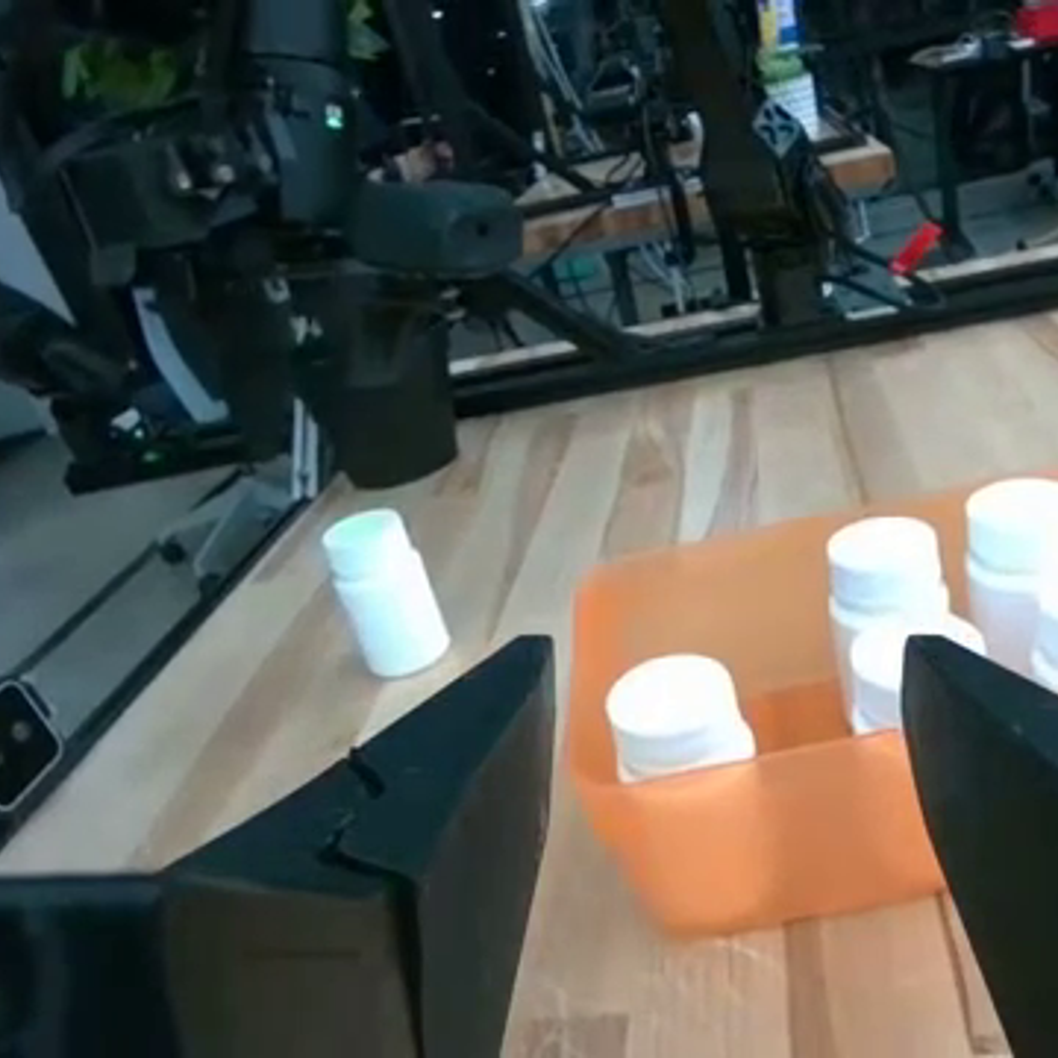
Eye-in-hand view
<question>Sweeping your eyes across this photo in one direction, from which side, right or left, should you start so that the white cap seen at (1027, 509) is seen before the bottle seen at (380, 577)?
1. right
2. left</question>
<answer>1. right</answer>
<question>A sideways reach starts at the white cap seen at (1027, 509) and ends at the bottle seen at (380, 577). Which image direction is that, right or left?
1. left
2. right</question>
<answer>1. left</answer>
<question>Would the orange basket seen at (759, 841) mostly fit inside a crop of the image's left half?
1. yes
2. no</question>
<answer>2. no</answer>
